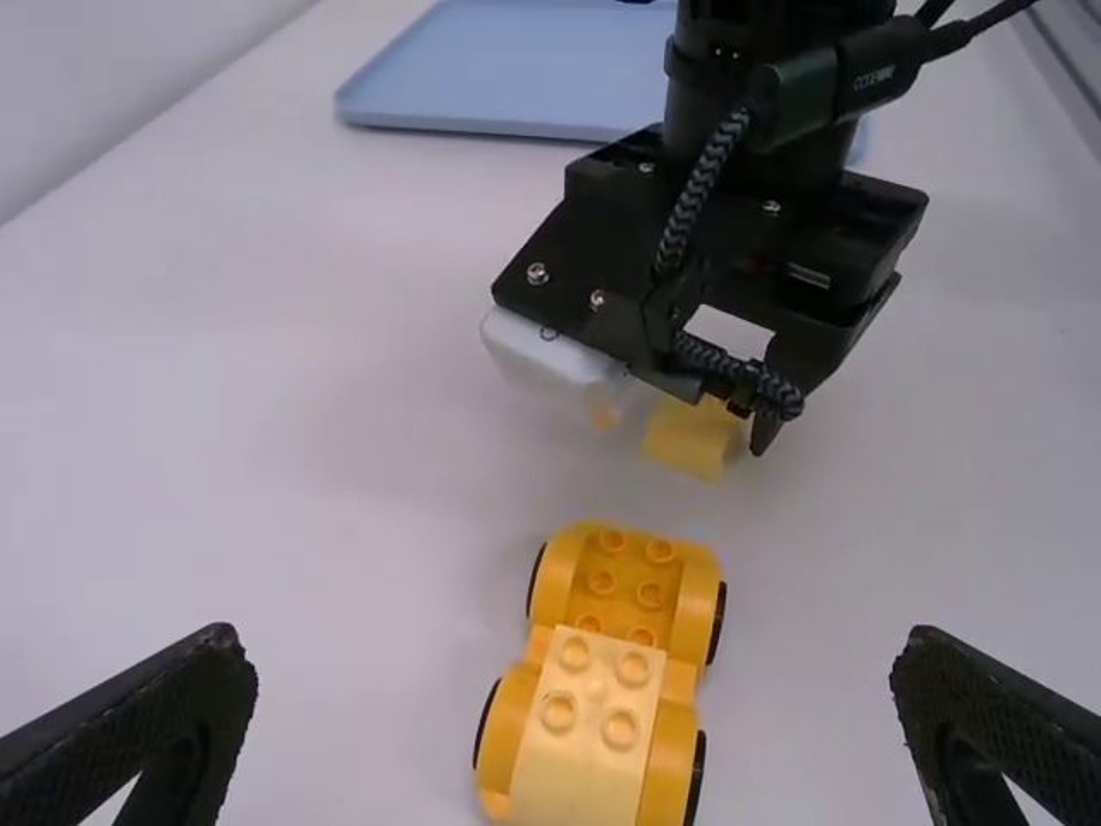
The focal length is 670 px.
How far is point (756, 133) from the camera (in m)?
0.17
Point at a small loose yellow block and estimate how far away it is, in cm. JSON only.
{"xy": [688, 439], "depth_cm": 26.1}
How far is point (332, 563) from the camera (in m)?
0.25
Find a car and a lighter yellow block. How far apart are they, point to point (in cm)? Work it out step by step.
Car: pixel (645, 591), depth ≈ 21.4 cm
Lighter yellow block: pixel (589, 732), depth ≈ 16.9 cm
Gap in the image plane ≈ 3.1 cm
Depth gap = 21.4 - 16.9 = 4.5 cm
Total distance = √(gap in the image plane² + depth gap²) = √(3.1² + 4.5²) = 5.5 cm
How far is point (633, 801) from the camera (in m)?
0.16
